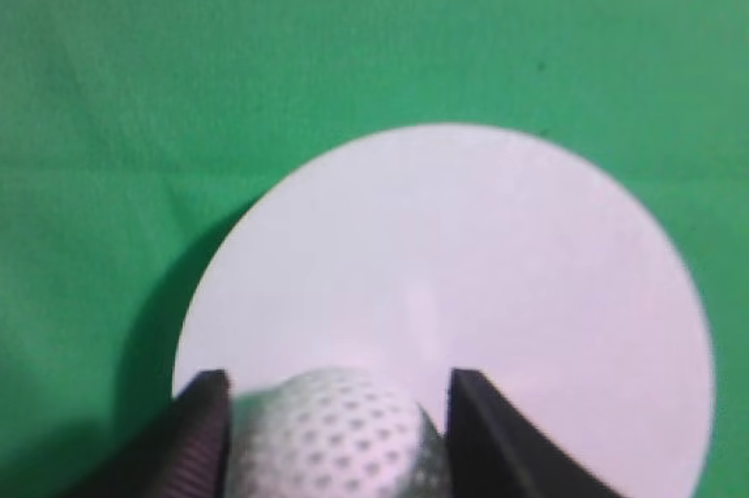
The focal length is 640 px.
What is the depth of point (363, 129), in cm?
15.8
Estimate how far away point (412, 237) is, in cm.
14.9
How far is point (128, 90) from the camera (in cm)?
16.7
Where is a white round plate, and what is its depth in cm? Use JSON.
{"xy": [428, 249], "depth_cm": 14.9}
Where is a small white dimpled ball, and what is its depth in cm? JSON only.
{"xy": [341, 477], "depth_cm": 9.3}
